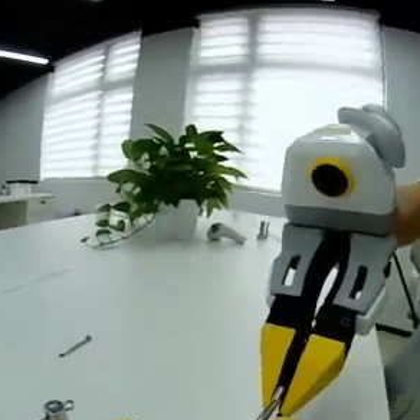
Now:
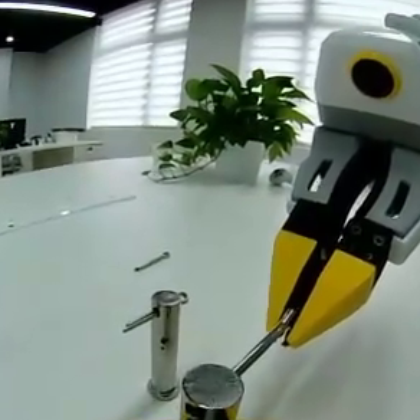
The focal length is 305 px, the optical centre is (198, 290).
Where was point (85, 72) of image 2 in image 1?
[38, 121]
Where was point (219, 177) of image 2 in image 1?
[155, 238]
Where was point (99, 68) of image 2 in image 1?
[52, 117]
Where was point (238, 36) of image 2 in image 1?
[183, 82]
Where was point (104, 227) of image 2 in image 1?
[39, 308]
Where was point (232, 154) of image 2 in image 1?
[166, 215]
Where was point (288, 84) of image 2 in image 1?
[219, 138]
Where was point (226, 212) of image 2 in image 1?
[155, 280]
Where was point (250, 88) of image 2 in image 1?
[184, 144]
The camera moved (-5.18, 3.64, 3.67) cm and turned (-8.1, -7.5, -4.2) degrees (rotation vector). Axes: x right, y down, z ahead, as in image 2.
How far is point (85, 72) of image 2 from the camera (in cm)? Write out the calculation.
Match in image 1: (38, 121)
Lens distortion: too large to triangulate
Depth ≈ 328.3 cm
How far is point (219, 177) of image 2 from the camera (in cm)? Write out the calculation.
Match in image 1: (155, 238)
Lens distortion: too large to triangulate
Depth ≈ 86.5 cm
